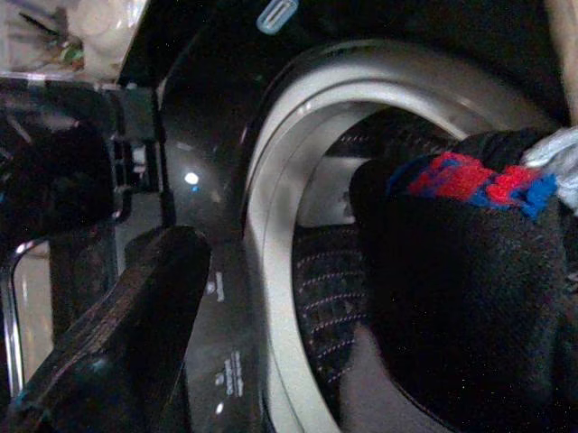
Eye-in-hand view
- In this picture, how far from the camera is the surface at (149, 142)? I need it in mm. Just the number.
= 389
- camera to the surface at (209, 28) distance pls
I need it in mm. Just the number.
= 297
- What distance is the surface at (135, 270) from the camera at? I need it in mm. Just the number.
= 75
